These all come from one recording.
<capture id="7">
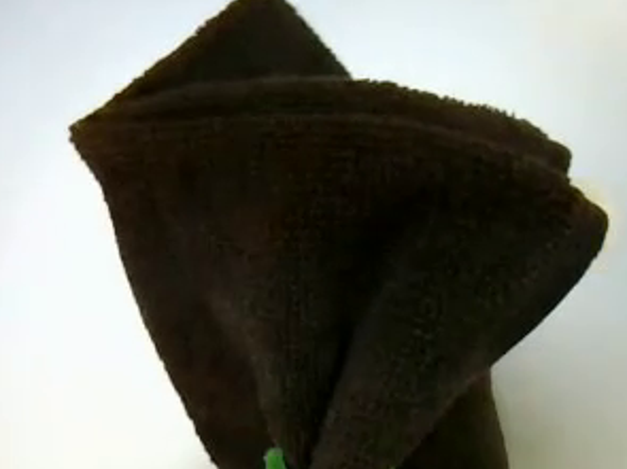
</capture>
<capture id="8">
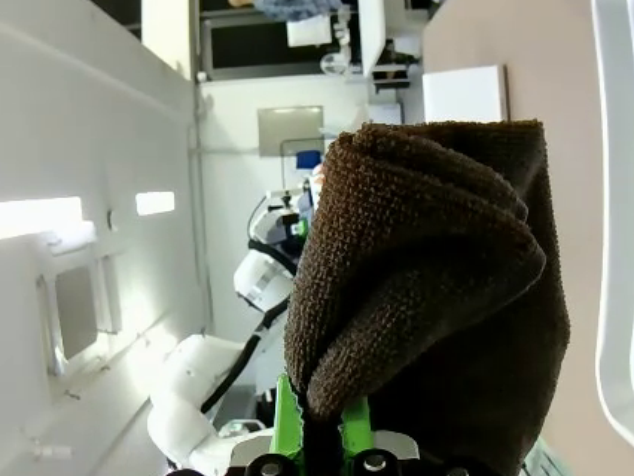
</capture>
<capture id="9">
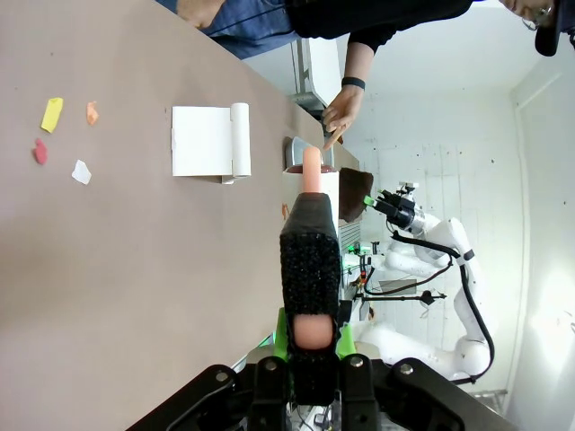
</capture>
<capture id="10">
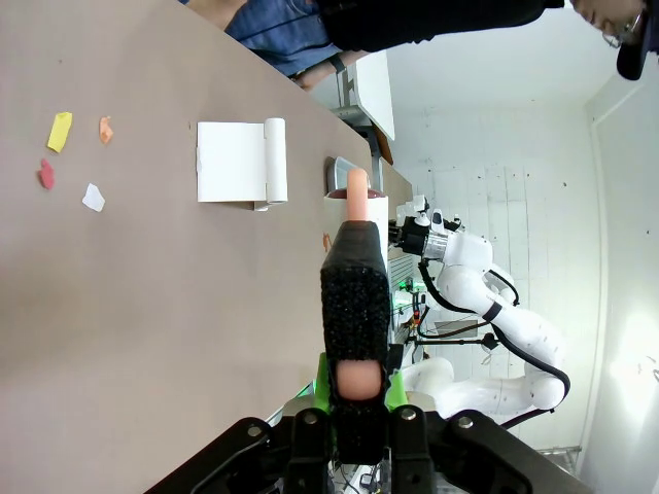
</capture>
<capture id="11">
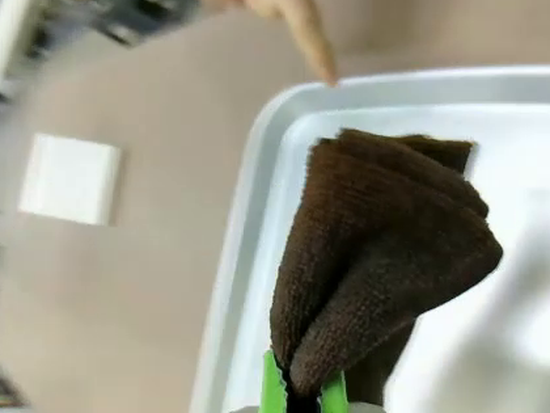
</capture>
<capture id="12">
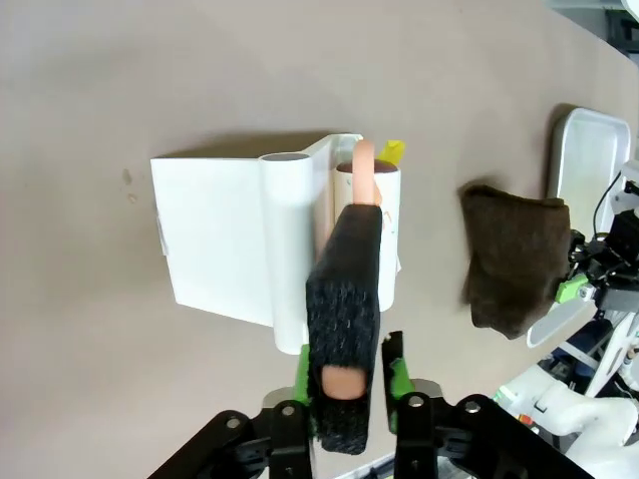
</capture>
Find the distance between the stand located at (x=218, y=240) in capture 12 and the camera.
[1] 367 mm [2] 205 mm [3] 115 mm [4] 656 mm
[2]
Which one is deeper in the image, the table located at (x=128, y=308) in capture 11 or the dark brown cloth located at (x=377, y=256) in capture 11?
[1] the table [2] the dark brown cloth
[1]
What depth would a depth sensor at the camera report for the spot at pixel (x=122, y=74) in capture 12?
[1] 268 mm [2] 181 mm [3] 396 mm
[2]
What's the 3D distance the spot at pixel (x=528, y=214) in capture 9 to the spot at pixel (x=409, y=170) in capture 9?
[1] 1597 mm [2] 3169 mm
[1]
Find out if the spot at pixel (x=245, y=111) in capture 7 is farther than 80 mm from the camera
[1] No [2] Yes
[2]
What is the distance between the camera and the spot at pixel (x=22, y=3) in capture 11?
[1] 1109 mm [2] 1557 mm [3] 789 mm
[2]
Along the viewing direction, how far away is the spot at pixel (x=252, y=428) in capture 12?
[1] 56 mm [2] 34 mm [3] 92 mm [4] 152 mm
[3]
